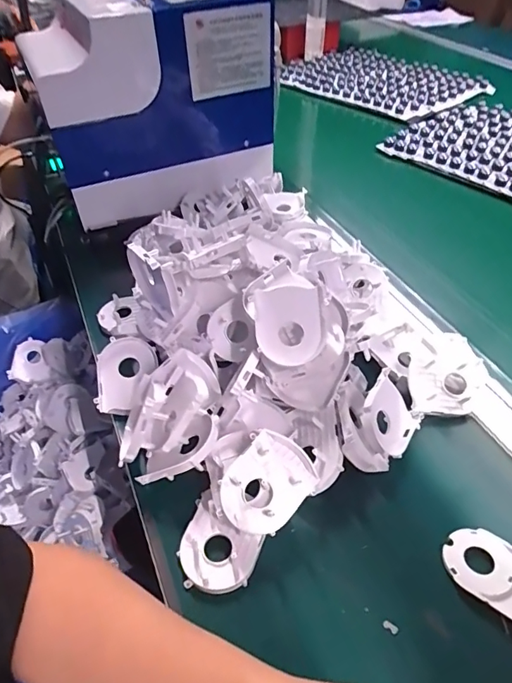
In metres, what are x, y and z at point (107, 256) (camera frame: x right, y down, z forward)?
(-0.228, -0.131, 0.697)

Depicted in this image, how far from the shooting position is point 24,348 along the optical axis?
2.649 ft

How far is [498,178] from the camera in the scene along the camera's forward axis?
79.0 centimetres

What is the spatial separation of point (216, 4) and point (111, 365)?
443 millimetres

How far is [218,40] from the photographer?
1.898ft

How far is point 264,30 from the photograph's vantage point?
60.4 cm

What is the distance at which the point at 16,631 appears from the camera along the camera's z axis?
0.904 feet

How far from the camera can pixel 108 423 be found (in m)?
0.691

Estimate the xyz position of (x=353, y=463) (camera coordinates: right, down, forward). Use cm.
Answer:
(9.0, 11.3, 41.9)

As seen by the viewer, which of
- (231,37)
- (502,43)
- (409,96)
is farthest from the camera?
(502,43)

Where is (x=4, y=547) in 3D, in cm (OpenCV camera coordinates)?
(-16.6, 13.7, 29.3)

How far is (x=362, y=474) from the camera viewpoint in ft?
1.411

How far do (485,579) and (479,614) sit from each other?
0.027 metres

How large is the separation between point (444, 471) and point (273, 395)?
181 mm

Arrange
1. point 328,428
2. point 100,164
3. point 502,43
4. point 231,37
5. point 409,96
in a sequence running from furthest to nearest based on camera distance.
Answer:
point 502,43
point 409,96
point 100,164
point 231,37
point 328,428

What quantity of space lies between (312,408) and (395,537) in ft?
0.431

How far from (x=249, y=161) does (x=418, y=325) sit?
369mm

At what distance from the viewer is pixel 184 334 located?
0.482m

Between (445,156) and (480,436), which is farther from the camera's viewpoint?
(445,156)

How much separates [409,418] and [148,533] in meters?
0.278

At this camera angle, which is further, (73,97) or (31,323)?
(31,323)

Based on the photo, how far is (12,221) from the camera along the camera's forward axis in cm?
100.5

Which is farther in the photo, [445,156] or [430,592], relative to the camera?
[445,156]
